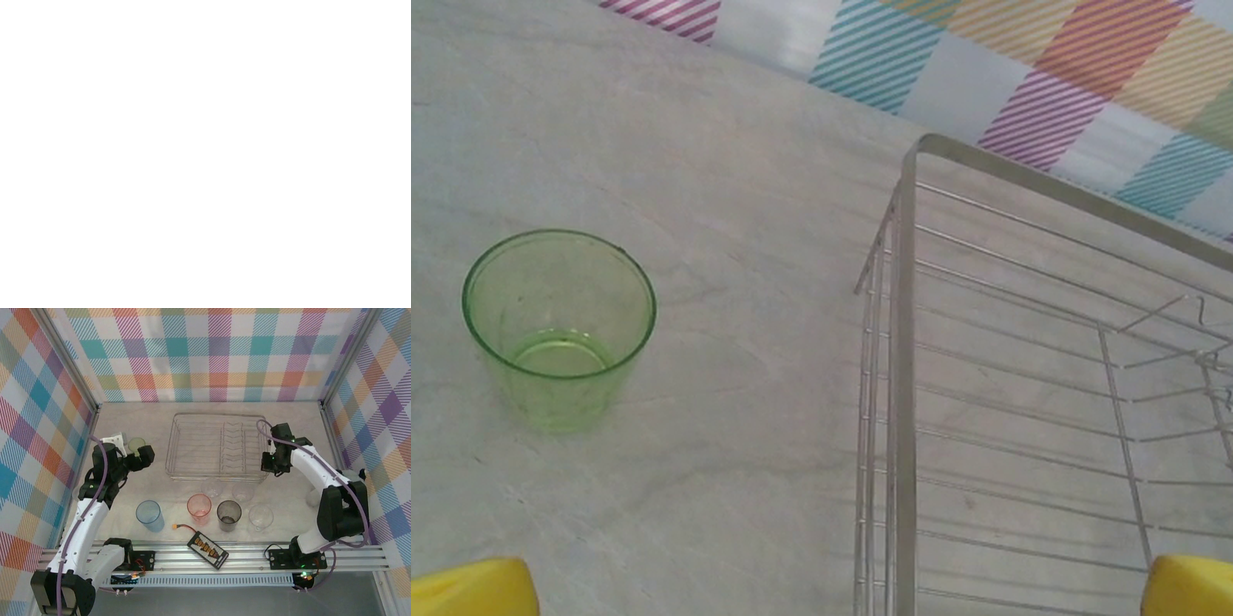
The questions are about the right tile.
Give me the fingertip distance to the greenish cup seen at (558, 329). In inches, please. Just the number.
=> 10.7
